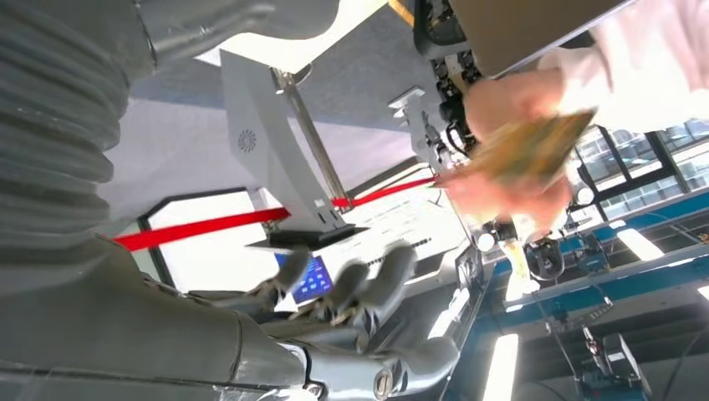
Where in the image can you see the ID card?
(527, 144)

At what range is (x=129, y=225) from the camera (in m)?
3.099

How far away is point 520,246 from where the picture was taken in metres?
1.729

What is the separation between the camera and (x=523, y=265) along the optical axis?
175.3cm

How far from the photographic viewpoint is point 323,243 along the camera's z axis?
4.120 feet

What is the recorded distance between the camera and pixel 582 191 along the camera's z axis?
5.571ft

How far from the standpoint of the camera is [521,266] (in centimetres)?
176.1

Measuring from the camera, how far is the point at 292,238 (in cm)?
130.6

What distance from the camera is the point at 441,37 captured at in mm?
825
